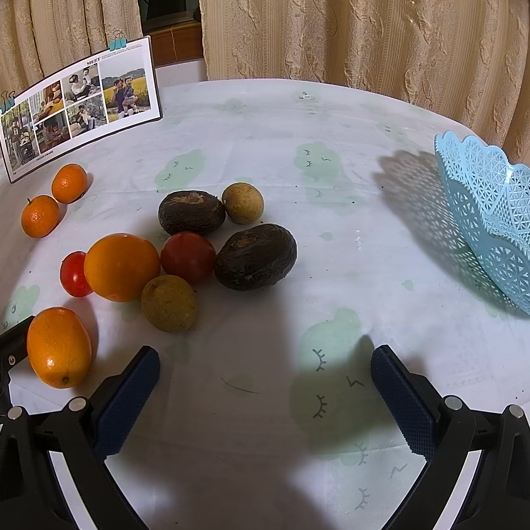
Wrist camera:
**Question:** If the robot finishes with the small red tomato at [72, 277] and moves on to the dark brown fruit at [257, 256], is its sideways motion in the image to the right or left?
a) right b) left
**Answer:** a)

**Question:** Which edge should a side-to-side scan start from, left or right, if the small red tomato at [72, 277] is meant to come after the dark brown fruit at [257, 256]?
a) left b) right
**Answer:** b)

